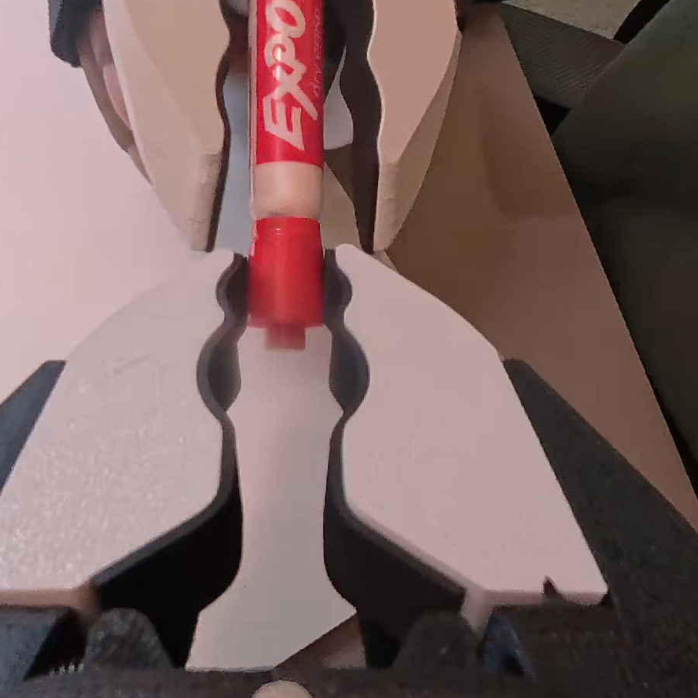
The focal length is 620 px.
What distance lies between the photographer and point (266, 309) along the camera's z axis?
12.8cm

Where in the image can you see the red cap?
[282, 282]

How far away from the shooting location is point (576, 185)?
0.957ft

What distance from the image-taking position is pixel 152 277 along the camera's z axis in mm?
197

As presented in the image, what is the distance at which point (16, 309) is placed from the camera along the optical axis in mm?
178

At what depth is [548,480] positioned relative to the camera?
81mm

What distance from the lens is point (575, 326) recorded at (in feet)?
0.81
